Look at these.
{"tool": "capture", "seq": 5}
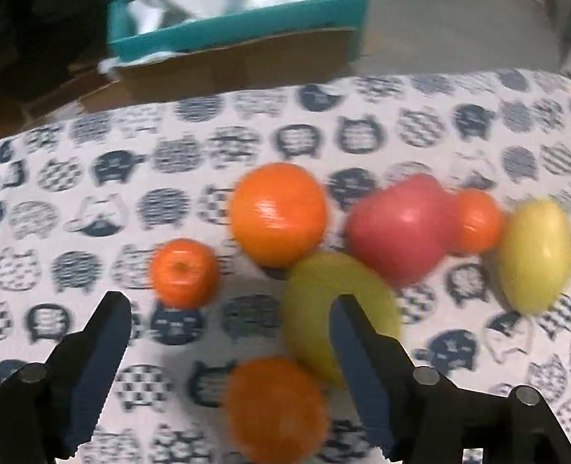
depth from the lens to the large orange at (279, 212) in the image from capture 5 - 22.4 cm.
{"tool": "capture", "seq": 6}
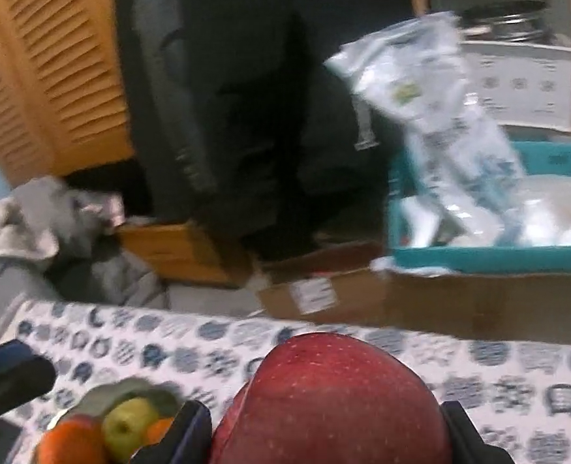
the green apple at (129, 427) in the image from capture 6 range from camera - 31.6 cm.
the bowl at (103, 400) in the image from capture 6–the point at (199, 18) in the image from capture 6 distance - 53.1 cm.
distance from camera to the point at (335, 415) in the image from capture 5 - 22.1 cm.
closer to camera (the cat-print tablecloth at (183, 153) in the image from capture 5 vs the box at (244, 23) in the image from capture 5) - The cat-print tablecloth.
